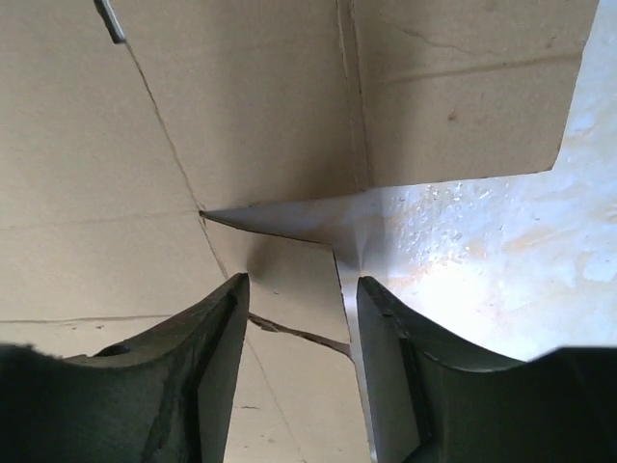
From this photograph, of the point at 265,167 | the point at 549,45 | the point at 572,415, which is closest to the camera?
the point at 572,415

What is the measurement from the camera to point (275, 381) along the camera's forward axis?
22.1cm

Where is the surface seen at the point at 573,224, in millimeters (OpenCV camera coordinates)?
(96, -4, 136)

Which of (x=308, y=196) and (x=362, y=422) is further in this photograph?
(x=362, y=422)

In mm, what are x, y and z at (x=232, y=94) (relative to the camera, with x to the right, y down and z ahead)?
(-23, -44, 117)

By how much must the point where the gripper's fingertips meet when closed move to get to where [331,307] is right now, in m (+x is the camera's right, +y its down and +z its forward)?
(0.014, 0.014, 0.026)

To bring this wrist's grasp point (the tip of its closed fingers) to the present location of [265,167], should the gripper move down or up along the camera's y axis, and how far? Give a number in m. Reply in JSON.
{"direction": "up", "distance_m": 0.044}

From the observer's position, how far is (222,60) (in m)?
0.11

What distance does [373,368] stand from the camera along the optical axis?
0.11 metres

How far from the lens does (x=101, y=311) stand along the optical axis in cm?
19.4

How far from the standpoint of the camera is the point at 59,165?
0.14 metres

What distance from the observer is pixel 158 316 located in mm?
193

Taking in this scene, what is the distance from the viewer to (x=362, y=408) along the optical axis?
231mm

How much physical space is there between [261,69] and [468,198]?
0.268 ft

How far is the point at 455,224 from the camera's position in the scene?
140 millimetres

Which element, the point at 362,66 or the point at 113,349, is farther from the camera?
the point at 362,66

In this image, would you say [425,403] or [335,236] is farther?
[335,236]

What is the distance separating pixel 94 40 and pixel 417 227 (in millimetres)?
122

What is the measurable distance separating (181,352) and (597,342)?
193 millimetres

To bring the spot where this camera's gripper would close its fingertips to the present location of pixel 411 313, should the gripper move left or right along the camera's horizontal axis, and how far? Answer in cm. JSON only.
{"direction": "right", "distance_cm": 3.1}

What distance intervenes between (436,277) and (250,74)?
10.7 cm

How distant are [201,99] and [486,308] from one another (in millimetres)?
145

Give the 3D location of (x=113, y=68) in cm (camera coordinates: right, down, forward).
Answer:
(-6.0, -5.1, 11.5)

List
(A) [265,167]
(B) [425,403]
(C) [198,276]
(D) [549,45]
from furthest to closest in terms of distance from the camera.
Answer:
1. (C) [198,276]
2. (A) [265,167]
3. (D) [549,45]
4. (B) [425,403]

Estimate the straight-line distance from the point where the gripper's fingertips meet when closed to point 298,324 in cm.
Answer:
4.3

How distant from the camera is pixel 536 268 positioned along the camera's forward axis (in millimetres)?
150

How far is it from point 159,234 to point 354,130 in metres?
0.09
